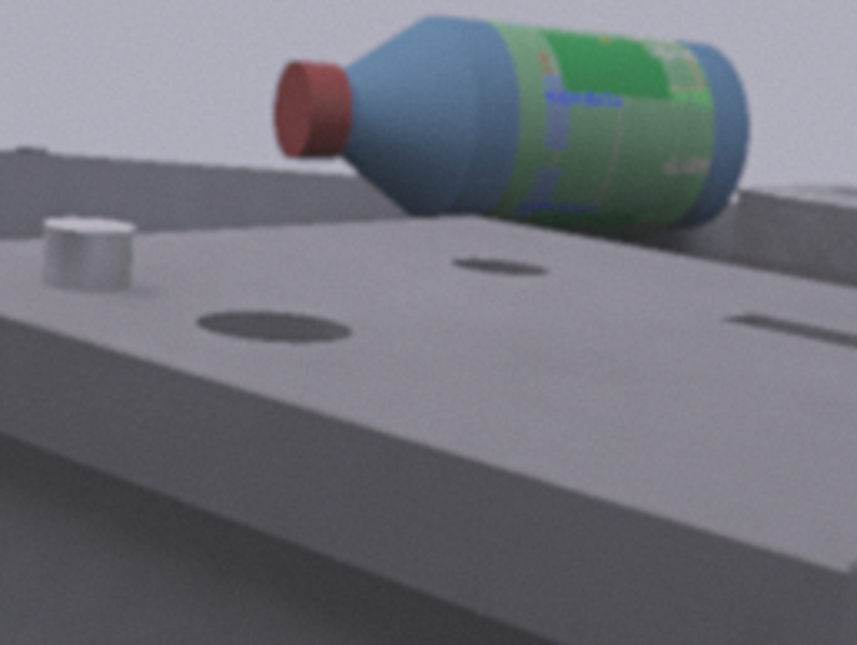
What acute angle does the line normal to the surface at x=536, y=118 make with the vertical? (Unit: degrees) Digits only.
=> 82
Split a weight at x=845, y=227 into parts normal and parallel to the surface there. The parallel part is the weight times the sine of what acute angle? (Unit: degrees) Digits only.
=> 90
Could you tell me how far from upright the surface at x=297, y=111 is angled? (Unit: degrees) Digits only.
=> 0
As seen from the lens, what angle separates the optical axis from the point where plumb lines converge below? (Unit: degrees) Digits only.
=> 79
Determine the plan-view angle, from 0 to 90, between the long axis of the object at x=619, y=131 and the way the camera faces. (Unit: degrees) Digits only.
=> 62
